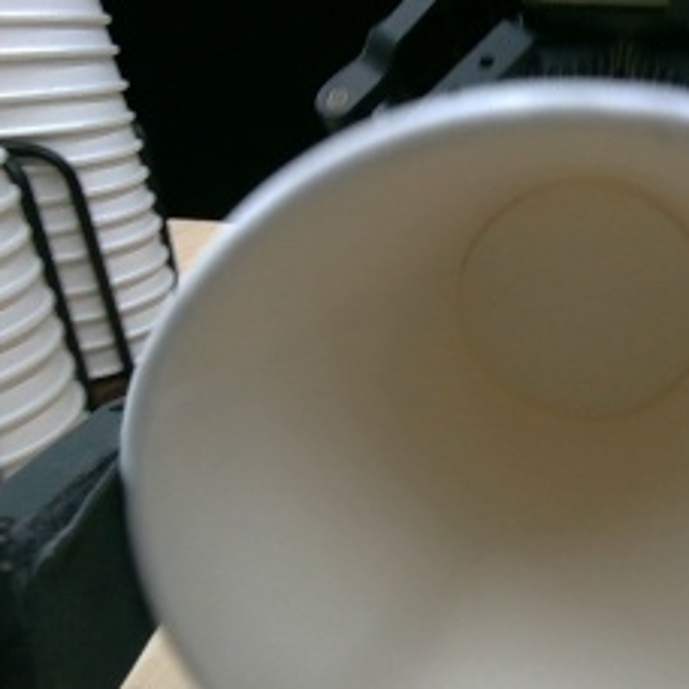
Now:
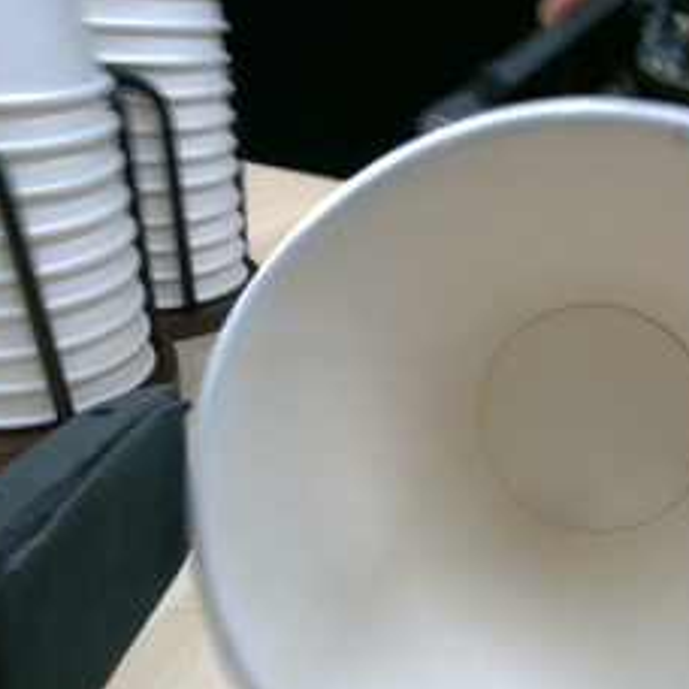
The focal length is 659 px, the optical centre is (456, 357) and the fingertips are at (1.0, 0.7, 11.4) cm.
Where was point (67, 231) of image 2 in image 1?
out of view
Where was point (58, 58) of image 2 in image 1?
out of view
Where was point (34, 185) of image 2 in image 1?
out of view
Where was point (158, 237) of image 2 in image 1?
[83, 305]
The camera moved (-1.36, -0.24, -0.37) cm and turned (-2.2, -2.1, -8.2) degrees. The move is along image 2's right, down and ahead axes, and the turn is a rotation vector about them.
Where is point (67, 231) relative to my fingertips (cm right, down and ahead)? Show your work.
Same point in image 1: out of view, so can't triangulate
Depth by eye ≈ 22.7 cm
Right of the camera = (x - centre x) * depth / focal length = (67 - 456) * 22.7 / 659 = -13.4 cm
Down from the camera = (y - centre y) * depth / focal length = (231 - 357) * 22.7 / 659 = -4.3 cm
From the fingertips = (right, down, depth) - fingertips = (-13.4, -4.3, 22.7) - (1.0, 0.7, 11.4) = (-14.4, -5.0, 11.3) cm
Would the fingertips close on that exact spot? no
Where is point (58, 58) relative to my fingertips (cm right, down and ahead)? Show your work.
Same point in image 1: out of view, so can't triangulate
Depth by eye ≈ 21.4 cm
Right of the camera ≈ -13.1 cm
Down from the camera ≈ -9.8 cm
From the fingertips = (right, down, depth) - fingertips = (-13.1, -9.8, 21.4) - (1.0, 0.7, 11.4) = (-14.1, -10.5, 10.0) cm
Would the fingertips close on that exact spot? no
